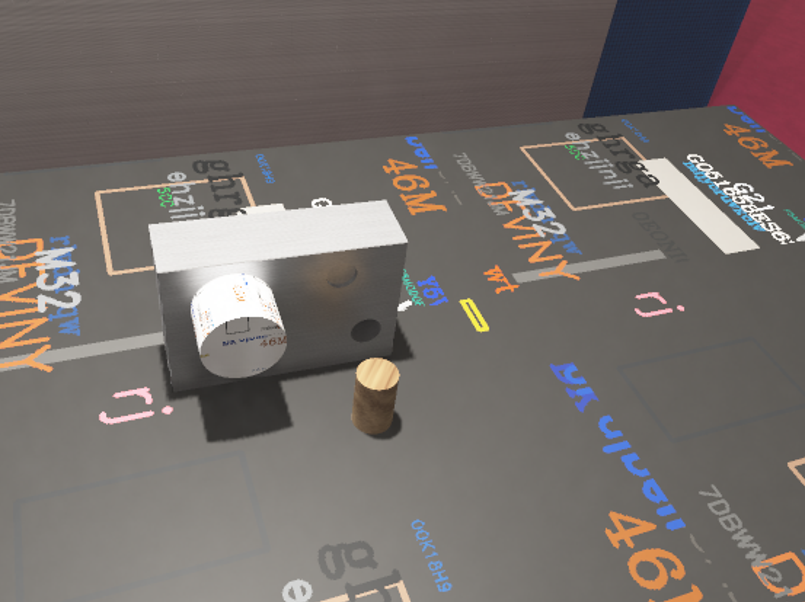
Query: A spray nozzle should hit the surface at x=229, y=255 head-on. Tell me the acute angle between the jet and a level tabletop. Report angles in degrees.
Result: 89°.
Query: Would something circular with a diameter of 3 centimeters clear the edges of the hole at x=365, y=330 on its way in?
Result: No.
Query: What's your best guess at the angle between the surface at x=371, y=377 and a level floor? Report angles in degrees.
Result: 0°.
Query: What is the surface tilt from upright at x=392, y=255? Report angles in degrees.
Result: 0°.
